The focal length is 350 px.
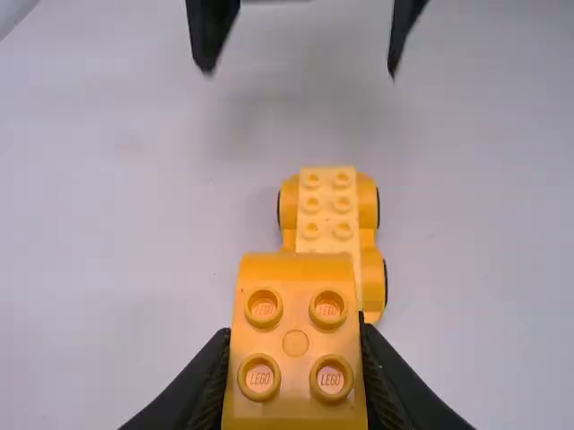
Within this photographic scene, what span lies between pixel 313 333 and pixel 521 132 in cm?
24.8

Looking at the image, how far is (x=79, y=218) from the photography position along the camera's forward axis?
0.251m

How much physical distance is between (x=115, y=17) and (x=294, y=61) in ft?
0.815

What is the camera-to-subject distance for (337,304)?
8.8 centimetres

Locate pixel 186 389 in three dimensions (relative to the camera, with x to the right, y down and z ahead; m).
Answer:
(-0.019, 0.030, 0.062)

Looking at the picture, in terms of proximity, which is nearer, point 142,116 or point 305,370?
point 305,370

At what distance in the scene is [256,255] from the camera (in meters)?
0.096

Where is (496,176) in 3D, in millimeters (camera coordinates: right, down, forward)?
(134, -28, 232)

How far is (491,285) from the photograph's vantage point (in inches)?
7.59

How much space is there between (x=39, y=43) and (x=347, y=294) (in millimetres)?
490

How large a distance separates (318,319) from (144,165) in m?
0.236

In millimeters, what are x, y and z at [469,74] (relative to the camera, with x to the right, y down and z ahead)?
(146, -120, 289)

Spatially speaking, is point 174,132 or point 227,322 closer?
point 227,322

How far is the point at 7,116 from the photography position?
12.99 inches

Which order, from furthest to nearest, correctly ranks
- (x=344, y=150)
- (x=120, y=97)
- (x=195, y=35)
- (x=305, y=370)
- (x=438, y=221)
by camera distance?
(x=120, y=97) > (x=344, y=150) > (x=438, y=221) > (x=195, y=35) > (x=305, y=370)

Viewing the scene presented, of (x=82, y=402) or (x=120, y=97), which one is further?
(x=120, y=97)

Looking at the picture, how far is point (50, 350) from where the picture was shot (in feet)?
0.655

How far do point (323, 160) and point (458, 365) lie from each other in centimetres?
15.4

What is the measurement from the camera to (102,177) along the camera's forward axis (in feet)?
0.887

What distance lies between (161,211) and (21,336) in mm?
109

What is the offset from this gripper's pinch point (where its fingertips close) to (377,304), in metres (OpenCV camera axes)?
(0.039, 0.007, 0.073)

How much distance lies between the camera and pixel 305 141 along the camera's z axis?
267mm

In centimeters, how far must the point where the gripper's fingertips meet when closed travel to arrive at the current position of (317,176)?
11.4

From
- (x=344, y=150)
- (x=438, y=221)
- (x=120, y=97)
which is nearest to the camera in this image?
(x=438, y=221)

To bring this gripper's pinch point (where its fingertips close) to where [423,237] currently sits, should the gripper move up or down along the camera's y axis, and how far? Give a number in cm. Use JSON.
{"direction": "up", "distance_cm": 2.3}

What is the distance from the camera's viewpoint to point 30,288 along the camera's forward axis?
22.4 centimetres

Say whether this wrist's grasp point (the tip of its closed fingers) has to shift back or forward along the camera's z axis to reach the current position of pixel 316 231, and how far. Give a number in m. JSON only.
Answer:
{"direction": "forward", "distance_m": 0.080}
